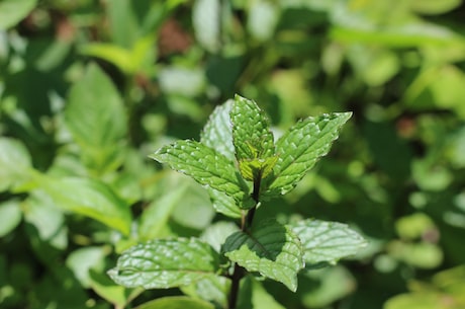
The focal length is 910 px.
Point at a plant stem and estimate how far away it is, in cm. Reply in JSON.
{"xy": [244, 228], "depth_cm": 31.5}
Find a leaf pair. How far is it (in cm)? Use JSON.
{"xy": [243, 250], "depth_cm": 29.8}
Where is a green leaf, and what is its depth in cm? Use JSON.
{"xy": [166, 263], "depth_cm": 31.1}
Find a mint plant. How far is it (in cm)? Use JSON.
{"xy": [240, 197], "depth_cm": 29.9}
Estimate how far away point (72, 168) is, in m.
0.405
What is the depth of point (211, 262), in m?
0.321
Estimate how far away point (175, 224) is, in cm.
38.9
